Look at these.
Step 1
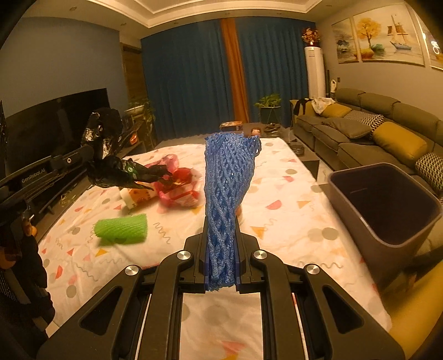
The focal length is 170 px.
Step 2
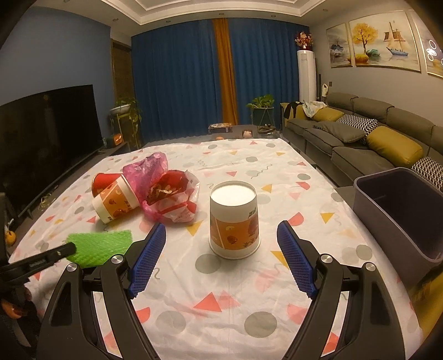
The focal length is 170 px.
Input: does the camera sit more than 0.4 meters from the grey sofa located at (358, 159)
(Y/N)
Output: Y
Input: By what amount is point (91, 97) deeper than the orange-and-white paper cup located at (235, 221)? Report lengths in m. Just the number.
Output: 1.22
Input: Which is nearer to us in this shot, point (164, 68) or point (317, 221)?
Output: point (317, 221)
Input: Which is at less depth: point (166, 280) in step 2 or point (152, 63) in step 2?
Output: point (166, 280) in step 2
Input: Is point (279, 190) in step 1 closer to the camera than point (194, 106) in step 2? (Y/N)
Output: Y
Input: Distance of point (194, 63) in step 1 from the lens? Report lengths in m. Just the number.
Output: 2.71
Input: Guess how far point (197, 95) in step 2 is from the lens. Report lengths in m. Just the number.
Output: 2.93
